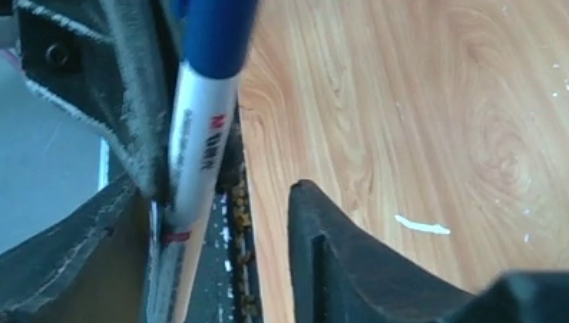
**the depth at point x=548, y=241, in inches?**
~12.5in

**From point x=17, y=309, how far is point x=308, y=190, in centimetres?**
~7.3cm

